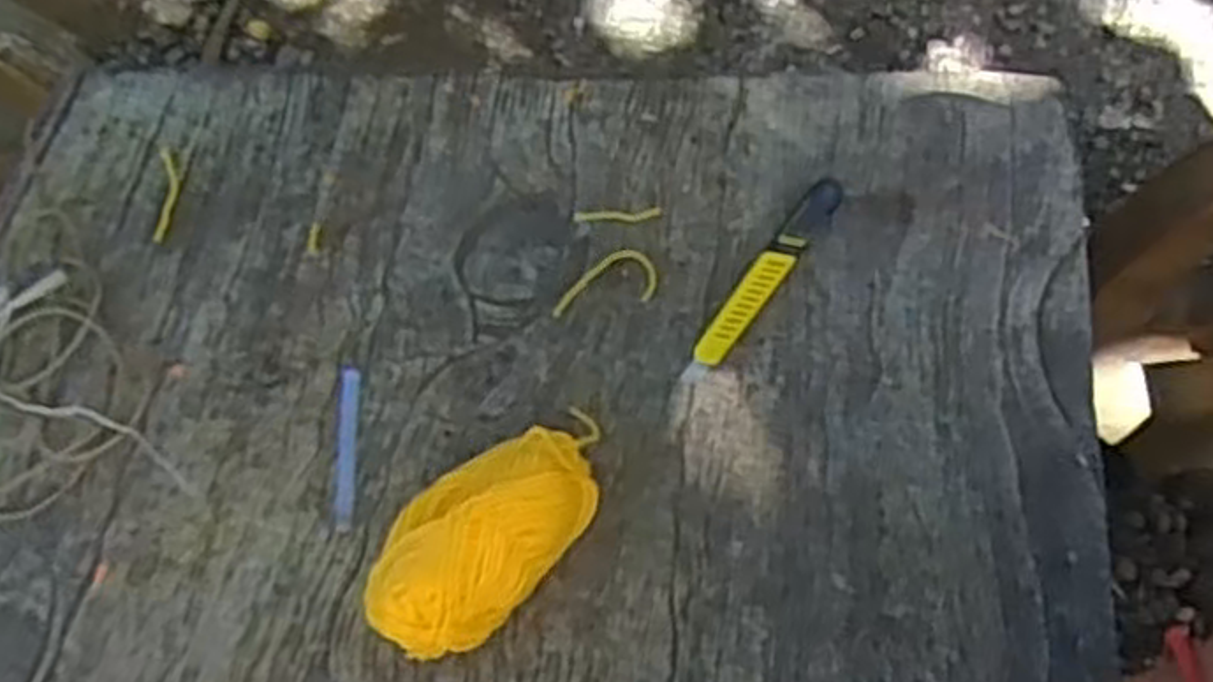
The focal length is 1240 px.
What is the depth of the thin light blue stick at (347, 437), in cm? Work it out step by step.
Edge pixels: (351, 364), (341, 530)
Real size across the line of sight ~ 8.2 cm
Apparent size = sqrt((351 - 341)**2 + (530 - 364)**2) = 166 px
Distance = focal length * real size / apparent size = 1240 * 8.2 / 166 = 61.3 cm
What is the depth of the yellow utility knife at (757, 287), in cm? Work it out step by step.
Edge pixels: (836, 181), (695, 370)
Real size across the line of sight ~ 12.4 cm
Apparent size = sqrt((836 - 695)**2 + (370 - 181)**2) = 236 px
Distance = focal length * real size / apparent size = 1240 * 12.4 / 236 = 65.2 cm
